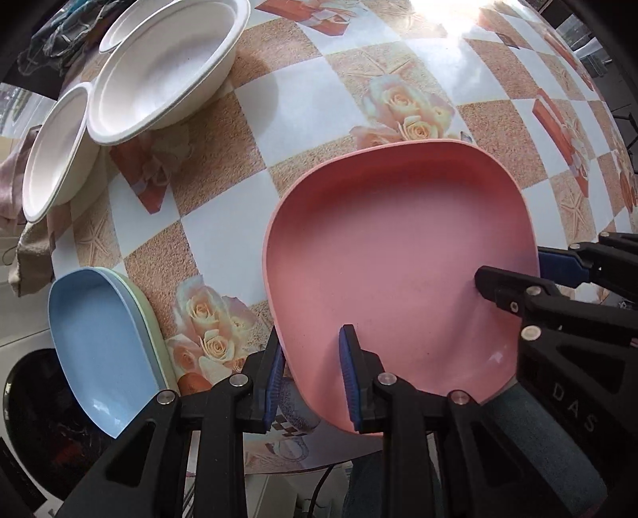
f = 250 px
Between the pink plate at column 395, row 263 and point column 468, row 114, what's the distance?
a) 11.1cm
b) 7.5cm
a
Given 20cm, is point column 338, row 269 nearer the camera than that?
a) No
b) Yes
b
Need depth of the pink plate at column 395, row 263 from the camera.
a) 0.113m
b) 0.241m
a
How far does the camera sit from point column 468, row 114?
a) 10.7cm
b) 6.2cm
a
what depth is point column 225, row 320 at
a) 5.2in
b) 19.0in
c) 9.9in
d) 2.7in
a
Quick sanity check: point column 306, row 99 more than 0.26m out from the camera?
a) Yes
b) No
b
